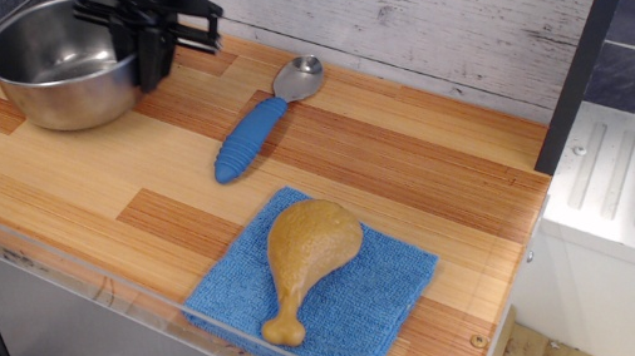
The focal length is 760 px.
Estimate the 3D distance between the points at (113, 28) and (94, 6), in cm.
2.4
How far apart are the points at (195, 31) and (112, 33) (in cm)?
5.4
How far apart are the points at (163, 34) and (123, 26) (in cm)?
2.7
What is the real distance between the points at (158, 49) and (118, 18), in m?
0.03
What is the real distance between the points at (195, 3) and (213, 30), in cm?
2.0
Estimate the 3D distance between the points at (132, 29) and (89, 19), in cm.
3.5
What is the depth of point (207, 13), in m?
0.46
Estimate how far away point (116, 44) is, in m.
0.49
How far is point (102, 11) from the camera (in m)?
0.49
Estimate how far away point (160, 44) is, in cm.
47.4
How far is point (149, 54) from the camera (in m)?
0.48
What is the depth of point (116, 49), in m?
0.49
